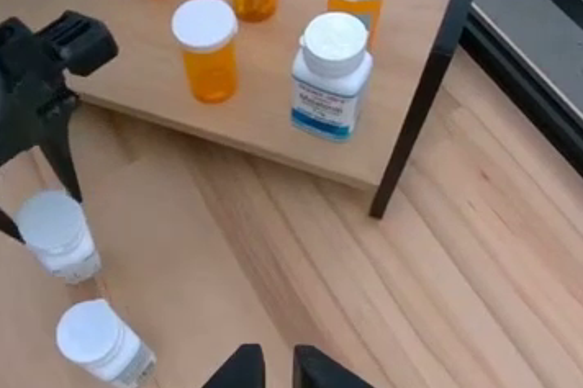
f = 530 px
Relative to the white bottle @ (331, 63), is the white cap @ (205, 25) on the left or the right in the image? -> Left
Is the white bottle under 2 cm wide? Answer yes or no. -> No
